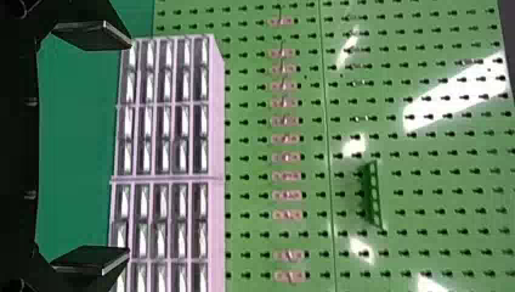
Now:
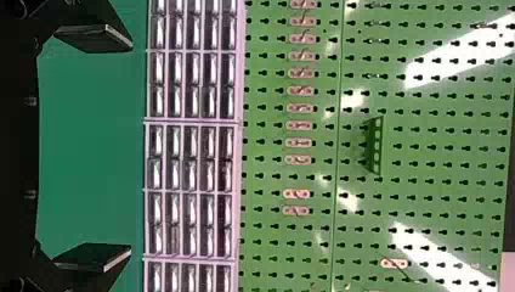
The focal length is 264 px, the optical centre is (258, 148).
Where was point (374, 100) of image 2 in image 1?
[366, 144]
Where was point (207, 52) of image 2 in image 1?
[178, 105]
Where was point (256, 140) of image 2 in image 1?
[241, 195]
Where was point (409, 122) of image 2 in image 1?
[408, 165]
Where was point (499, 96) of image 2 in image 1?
[502, 131]
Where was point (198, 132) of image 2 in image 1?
[169, 189]
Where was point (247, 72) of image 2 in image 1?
[227, 123]
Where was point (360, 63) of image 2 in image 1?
[345, 107]
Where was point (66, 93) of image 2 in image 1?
out of view
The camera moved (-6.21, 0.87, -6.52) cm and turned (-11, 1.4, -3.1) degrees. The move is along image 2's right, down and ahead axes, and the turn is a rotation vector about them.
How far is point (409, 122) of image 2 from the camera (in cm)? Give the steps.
In image 1: (408, 165)
Lens distortion: small
Corrected for the turn = (408, 165) rotated by (11, -1.4, 3.1) degrees = (400, 122)
Disparity in x = 400 - 409 = -9 px, too small to triangulate
Depth by eye ~ 75.2 cm
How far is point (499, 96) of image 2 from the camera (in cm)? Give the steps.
In image 1: (502, 131)
Lens distortion: small
Corrected for the turn = (502, 131) rotated by (11, -1.4, 3.1) degrees = (498, 93)
Disparity in y = 93 - 96 = -3 px, too small to triangulate
Depth by eye ~ 74.1 cm
